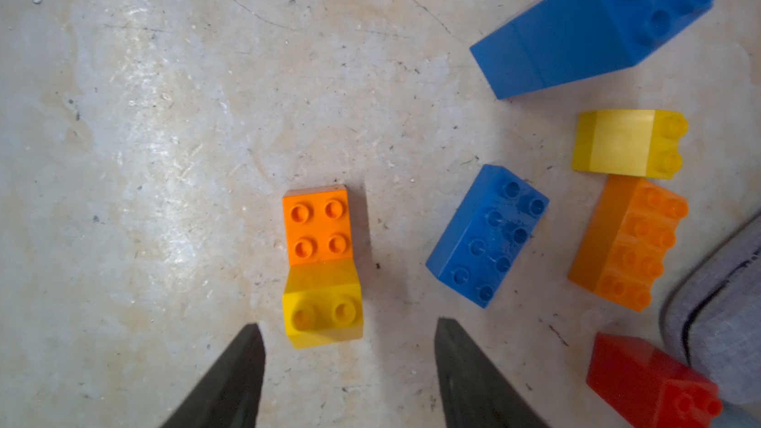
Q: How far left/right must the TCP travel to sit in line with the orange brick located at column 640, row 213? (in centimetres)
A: right: 15.9 cm
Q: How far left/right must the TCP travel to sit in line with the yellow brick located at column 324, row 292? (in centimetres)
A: left: 1.0 cm
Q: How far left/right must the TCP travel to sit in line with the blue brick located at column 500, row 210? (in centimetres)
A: right: 7.9 cm
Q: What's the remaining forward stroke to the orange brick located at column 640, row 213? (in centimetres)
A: 7.9 cm
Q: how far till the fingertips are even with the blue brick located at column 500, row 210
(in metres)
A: 0.073 m
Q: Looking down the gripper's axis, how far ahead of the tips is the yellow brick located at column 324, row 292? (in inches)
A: 1.2 in
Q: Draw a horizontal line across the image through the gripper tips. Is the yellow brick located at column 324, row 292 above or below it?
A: above
